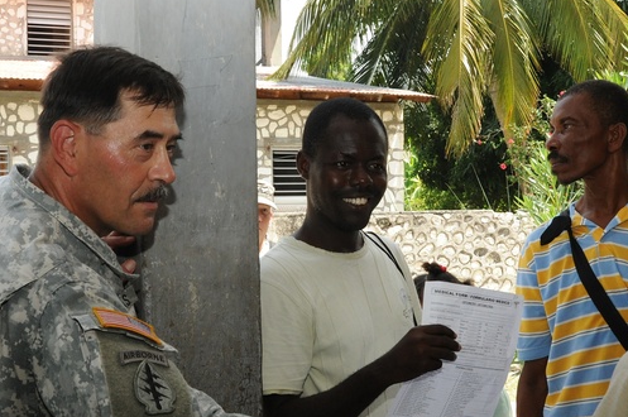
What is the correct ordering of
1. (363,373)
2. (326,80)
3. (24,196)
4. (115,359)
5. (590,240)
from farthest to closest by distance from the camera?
(326,80)
(590,240)
(363,373)
(24,196)
(115,359)

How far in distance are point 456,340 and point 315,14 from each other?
1469cm

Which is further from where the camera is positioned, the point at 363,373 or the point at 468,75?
the point at 468,75

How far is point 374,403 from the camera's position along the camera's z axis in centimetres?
293

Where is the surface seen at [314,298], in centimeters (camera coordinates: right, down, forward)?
(0, 27, 292)

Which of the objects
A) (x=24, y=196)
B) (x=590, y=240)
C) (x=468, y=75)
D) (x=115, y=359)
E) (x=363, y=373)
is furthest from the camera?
(x=468, y=75)

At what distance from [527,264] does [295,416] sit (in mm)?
1195

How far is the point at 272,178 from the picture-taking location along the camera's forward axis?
15.5 metres

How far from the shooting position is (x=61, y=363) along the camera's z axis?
1.82m

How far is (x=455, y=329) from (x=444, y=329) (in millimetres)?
78

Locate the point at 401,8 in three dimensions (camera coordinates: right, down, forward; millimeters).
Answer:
(1580, -3612, 17763)

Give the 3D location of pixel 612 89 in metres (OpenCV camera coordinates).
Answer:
(1.11, -0.45, 3.63)

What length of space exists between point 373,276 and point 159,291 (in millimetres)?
945

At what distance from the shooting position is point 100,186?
2.14m

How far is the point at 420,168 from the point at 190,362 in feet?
61.3

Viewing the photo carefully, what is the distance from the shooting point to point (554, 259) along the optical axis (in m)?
3.41

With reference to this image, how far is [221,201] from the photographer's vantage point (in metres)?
2.42

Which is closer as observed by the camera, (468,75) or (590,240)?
(590,240)

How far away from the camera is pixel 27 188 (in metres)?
2.12

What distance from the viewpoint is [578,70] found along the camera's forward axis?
53.4 ft

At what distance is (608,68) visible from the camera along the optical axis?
53.6 ft

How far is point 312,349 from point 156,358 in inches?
42.9
